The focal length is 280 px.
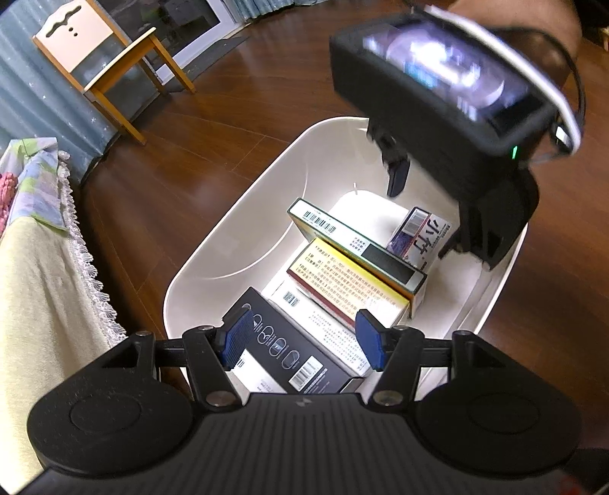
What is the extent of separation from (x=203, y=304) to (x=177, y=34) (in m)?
1.898

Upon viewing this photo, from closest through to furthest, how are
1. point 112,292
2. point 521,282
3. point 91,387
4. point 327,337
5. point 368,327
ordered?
point 91,387
point 368,327
point 327,337
point 521,282
point 112,292

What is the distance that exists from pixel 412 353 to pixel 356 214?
0.223 metres

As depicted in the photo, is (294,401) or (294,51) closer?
(294,401)

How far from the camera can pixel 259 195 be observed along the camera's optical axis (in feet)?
0.800

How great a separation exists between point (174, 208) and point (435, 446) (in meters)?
0.811

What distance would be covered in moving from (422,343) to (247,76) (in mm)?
1157

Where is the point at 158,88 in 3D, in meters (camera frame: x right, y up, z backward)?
(-0.830, 0.892, -1.244)

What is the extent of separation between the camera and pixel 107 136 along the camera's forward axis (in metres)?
1.191

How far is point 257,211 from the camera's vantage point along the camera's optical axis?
9.85 inches

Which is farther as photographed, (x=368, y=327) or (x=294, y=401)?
(x=368, y=327)

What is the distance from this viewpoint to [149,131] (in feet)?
3.553

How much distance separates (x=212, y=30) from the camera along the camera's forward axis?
1.367 metres

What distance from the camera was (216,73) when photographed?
3.624 ft

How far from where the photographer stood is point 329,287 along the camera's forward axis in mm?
209

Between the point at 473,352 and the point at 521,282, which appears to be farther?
the point at 521,282

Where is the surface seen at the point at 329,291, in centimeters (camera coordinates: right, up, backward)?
(1.5, -3.1, -20.8)

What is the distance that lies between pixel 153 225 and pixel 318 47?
873 mm

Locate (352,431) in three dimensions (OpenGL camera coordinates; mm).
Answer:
(9, -37, -50)

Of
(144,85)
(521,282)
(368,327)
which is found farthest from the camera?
(144,85)

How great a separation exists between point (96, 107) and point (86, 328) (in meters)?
1.336

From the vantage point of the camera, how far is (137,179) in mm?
912

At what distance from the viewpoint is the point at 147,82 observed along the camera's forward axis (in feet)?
3.973
